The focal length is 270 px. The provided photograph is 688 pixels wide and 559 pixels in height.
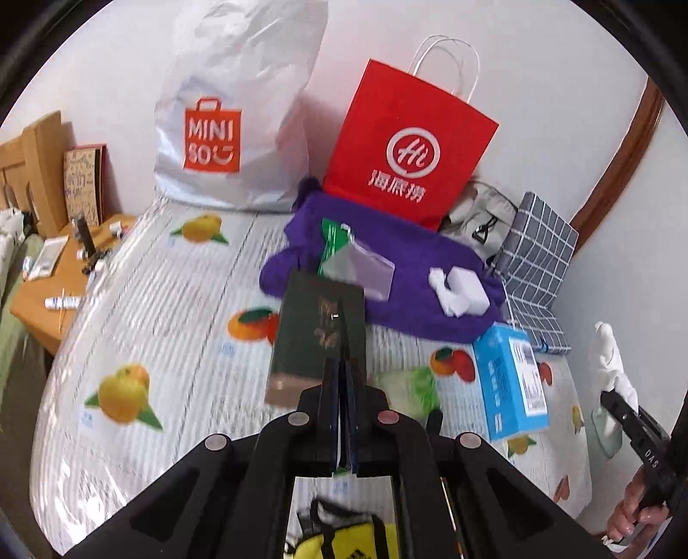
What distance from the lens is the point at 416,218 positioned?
1.451 ft

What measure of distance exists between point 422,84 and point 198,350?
432 mm

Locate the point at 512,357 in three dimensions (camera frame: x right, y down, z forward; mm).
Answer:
(229, 78, 290)

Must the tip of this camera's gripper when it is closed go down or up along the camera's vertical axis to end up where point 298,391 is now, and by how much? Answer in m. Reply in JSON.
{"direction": "down", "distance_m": 0.034}

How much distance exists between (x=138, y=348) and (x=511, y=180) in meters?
0.740

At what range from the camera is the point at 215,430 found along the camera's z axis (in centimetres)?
19.3

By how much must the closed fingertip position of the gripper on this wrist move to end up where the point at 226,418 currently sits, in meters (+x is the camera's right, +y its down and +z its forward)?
(-0.101, 0.072, 0.074)

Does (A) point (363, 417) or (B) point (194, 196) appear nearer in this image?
(A) point (363, 417)

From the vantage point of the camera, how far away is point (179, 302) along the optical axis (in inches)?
9.99

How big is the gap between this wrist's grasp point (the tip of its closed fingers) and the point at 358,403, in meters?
0.051

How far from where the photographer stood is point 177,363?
216mm

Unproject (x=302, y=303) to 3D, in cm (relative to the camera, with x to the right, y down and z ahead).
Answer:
(-3.3, 0.4, 23.2)

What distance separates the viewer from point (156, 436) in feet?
0.549

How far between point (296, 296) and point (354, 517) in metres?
0.215

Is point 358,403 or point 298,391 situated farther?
point 298,391

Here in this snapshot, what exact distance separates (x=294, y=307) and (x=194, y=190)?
258 millimetres

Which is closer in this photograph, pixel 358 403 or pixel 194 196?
pixel 358 403

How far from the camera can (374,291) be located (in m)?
0.340

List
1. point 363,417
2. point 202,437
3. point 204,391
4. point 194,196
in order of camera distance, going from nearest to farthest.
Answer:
point 363,417 < point 202,437 < point 204,391 < point 194,196

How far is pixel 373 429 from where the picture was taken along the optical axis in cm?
6.9

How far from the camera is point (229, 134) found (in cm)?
24.8

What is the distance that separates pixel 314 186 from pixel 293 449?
40.5cm

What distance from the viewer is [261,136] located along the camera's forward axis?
0.257m

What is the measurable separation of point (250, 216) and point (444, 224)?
0.364 metres

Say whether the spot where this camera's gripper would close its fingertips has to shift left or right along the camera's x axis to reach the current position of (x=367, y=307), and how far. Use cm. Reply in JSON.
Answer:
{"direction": "right", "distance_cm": 3.2}

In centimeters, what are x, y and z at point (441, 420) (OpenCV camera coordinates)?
(11.0, 13.1, 24.9)

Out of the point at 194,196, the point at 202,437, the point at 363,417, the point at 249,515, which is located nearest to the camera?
the point at 249,515
